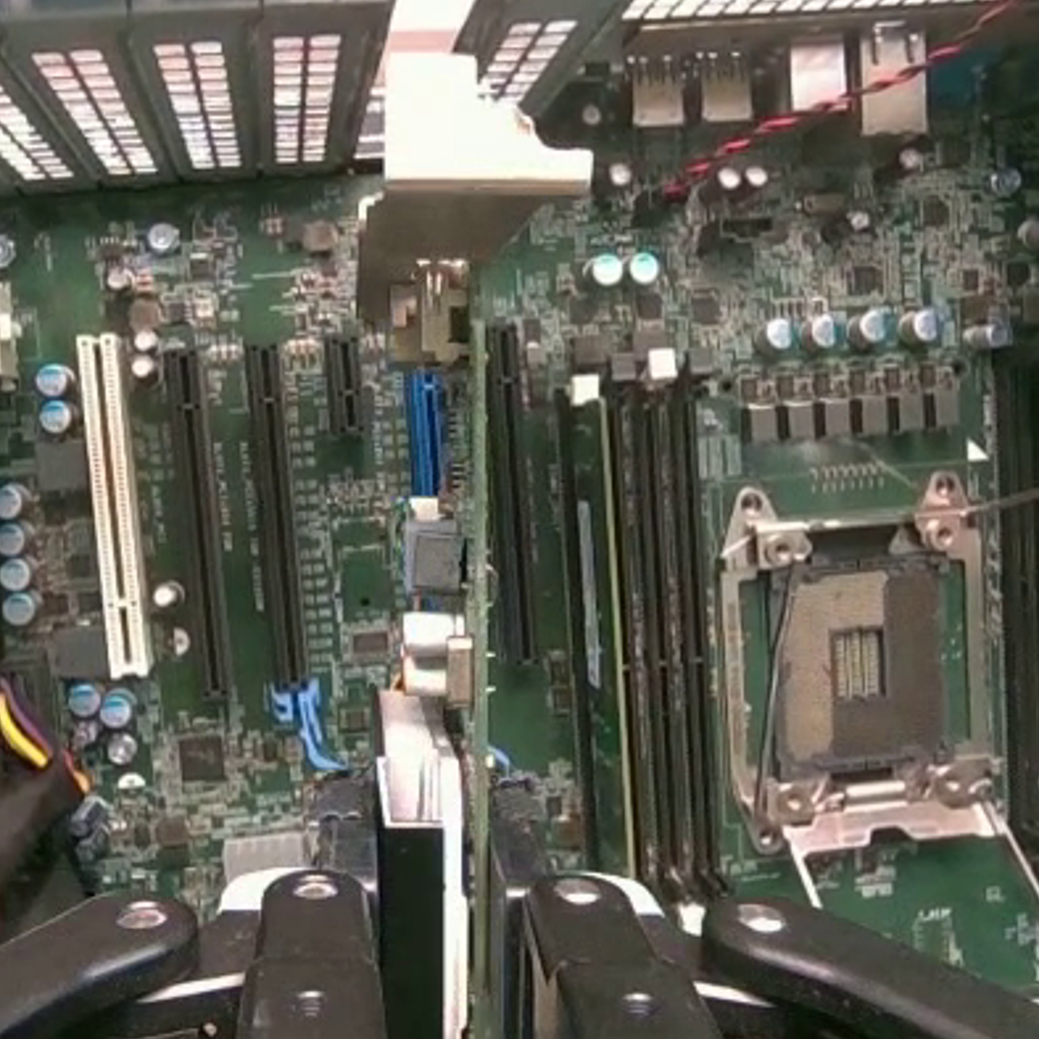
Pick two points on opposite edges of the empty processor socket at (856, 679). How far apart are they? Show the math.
Actual span ≈ 8.5 cm
Opposite edges: (844, 520), (869, 831)
Span in the image = sqrt((869 - 844)^2 + (831 - 520)^2) = 312 px
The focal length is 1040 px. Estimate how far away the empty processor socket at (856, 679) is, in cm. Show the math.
Depth = focal length * actual span / span in the image = 1040 * 8.5 / 312 = 28.3 cm
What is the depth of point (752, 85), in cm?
27.1
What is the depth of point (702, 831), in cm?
28.6
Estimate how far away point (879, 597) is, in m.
0.287
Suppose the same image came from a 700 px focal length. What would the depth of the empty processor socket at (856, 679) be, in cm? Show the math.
Depth = focal length * actual span / span in the image = 700 * 8.5 / 312 = 19.1 cm
